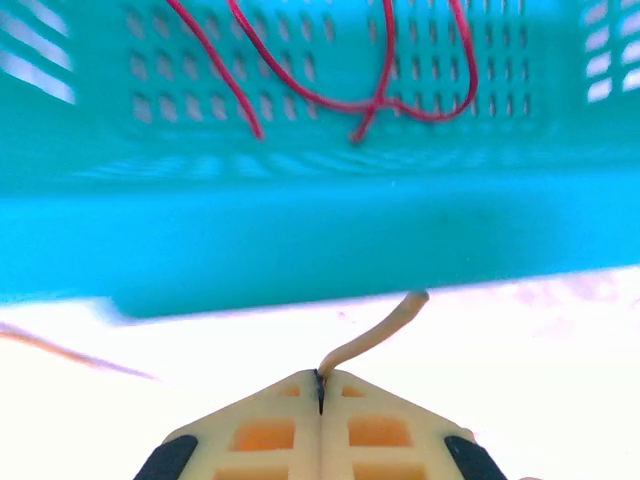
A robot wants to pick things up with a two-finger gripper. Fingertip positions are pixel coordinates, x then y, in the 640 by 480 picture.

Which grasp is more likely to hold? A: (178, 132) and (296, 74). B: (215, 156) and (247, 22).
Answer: A

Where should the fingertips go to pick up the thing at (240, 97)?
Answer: [[195, 96], [256, 65]]

